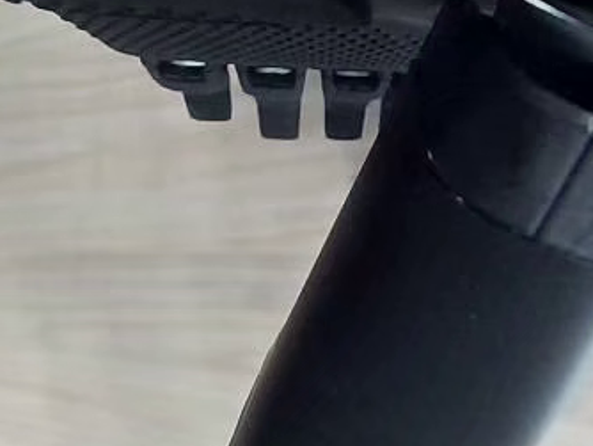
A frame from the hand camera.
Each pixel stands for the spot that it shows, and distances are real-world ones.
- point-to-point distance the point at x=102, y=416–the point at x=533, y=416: 449mm
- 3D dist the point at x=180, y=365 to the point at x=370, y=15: 349mm
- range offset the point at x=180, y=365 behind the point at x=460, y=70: 325mm
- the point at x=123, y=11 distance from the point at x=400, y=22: 34mm
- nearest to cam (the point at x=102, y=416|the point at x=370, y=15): the point at x=370, y=15
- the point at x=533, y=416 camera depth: 56mm
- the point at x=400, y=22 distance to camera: 62mm
